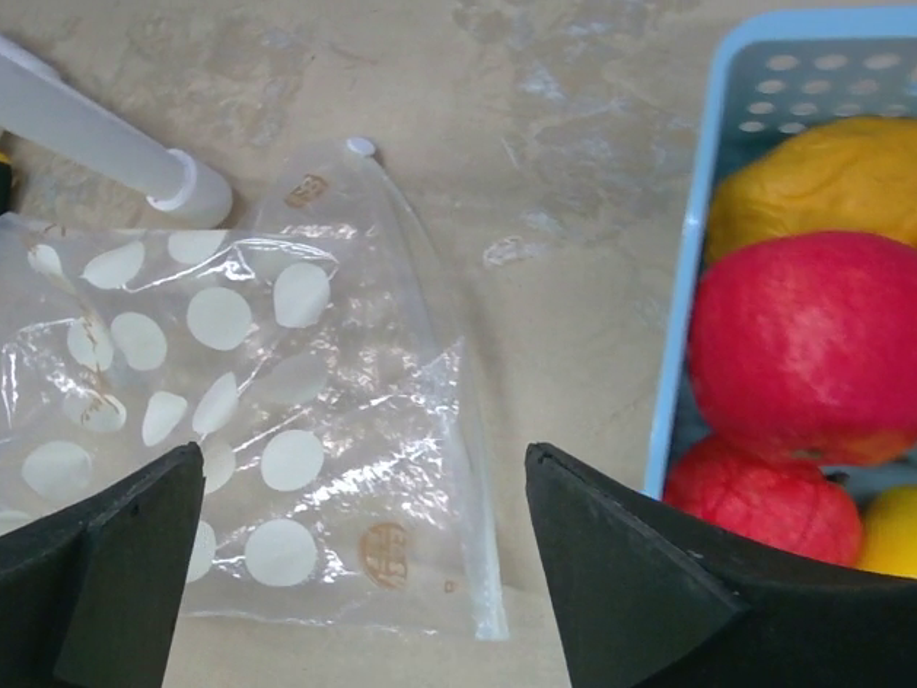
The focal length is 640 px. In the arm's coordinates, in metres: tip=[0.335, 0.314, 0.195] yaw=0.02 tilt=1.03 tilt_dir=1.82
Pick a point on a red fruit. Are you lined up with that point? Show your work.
Red fruit: pixel (821, 344)
Going straight down, the gripper lands at: (488, 458)
Gap right in the image ~ 0.114 m
Gap up in the image ~ 0.032 m
Image right, in the arm's axes = (cos(yaw), sin(yaw)) = (cos(0.02), sin(0.02)) = (1.000, 0.020)
Image up, in the arm's axes = (-sin(yaw), cos(yaw)) = (-0.020, 1.000)
Move = gap right * image right + gap up * image up = 0.114 * (1.000, 0.020) + 0.032 * (-0.020, 1.000) = (0.113, 0.034) m
Target = tip + move = (0.335, 0.314) + (0.113, 0.034) = (0.448, 0.348) m
Length of the move = sqrt(0.113**2 + 0.034**2) = 0.118 m
Lined up (within 0.02 m)? 0.118 >= 0.02, so no
